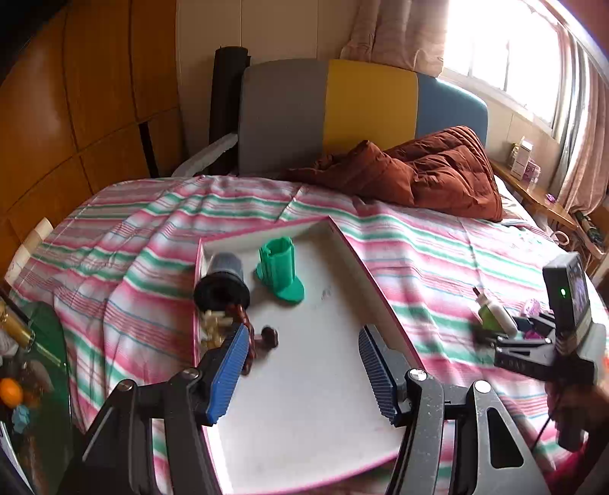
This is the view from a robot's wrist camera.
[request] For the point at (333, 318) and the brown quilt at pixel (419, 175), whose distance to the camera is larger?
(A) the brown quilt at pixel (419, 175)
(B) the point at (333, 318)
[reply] (A)
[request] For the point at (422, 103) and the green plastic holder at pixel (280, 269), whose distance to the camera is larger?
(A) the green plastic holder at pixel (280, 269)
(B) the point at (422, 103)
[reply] (B)
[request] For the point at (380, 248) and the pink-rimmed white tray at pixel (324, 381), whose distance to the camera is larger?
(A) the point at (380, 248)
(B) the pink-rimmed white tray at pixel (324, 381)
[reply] (A)
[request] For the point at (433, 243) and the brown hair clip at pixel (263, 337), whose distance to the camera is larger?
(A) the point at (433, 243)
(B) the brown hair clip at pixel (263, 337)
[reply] (A)
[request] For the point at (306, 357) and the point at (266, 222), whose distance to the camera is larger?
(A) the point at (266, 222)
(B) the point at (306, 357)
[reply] (A)
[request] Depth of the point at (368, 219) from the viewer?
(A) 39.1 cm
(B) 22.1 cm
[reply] (A)
